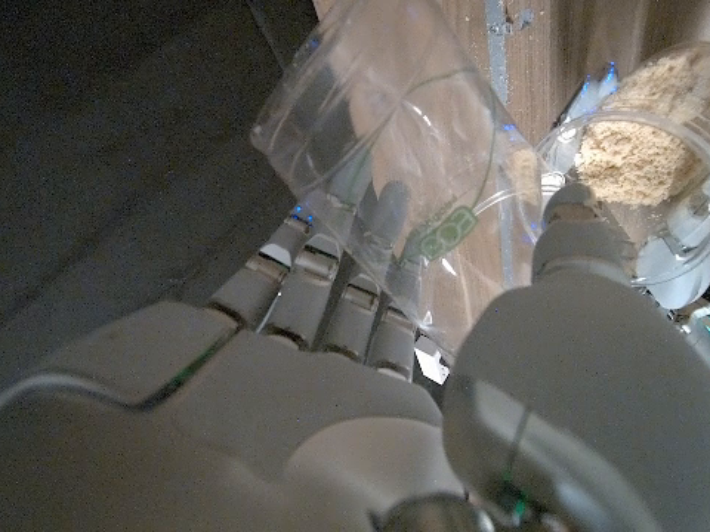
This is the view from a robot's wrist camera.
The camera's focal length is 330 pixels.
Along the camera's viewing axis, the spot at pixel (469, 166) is 105 millimetres out.
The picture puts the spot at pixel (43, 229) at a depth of 353 millimetres.
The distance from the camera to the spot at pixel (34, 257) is 352 millimetres.
